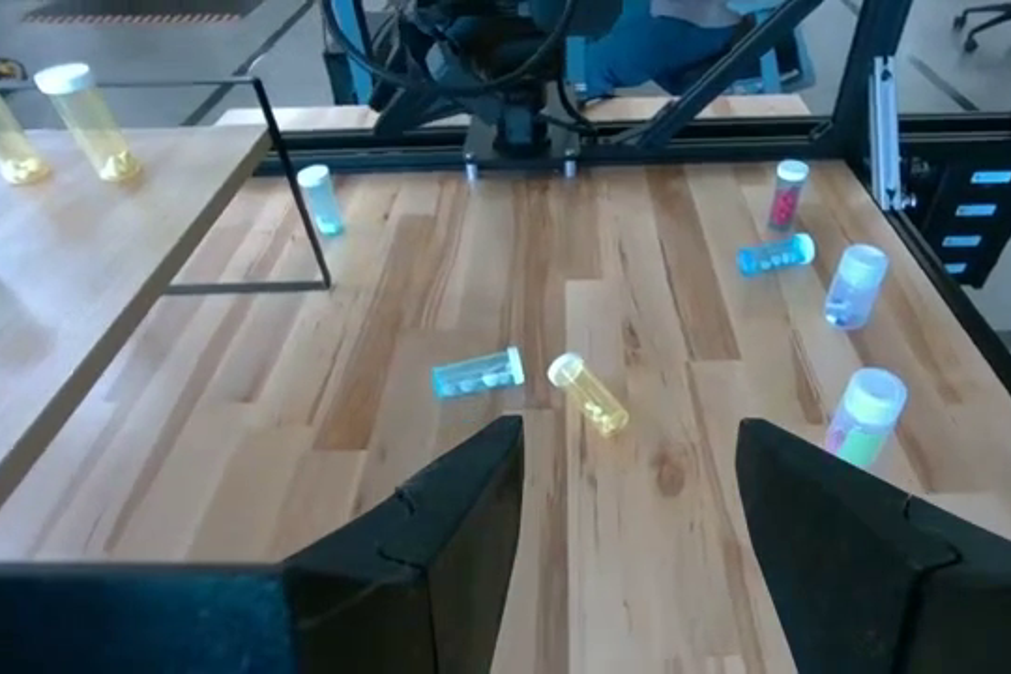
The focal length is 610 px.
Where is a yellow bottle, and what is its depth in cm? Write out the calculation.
Location: (571, 377)
Edge pixels: (556, 359), (620, 427)
Size in the image = sqrt((620 - 556)^2 + (427 - 359)^2) = 93 px
Actual size ≈ 6.6 cm
Depth = focal length * actual size / size in the image = 610 * 6.6 / 93 = 43.3 cm
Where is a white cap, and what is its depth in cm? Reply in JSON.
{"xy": [68, 77], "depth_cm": 33.6}
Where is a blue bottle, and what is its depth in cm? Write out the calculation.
Location: (779, 253)
Edge pixels: (740, 265), (813, 246)
Size in the image = sqrt((813 - 740)^2 + (265 - 246)^2) = 75 px
Actual size ≈ 6.6 cm
Depth = focal length * actual size / size in the image = 610 * 6.6 / 75 = 53.7 cm
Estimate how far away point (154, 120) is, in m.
2.56
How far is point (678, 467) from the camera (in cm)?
38.9
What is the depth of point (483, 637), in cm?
7.8
